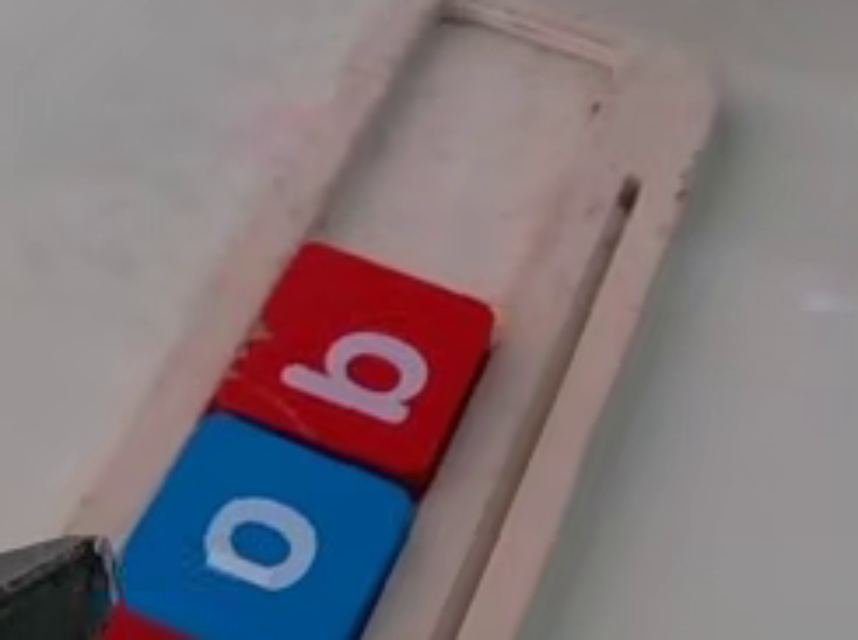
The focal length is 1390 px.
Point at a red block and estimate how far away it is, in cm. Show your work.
Location: (358, 365)
Endpoints: (259, 318), (463, 402)
Size in pixels = √((463 − 259)² + (402 − 318)²) = 221 px
True size ≈ 3.2 cm
Distance from the camera = focal length × true size ÷ size in pixels = 1390 × 3.2 ÷ 221 = 20.1 cm
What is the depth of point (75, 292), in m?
0.210
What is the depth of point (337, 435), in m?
0.192
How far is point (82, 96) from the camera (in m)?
0.230
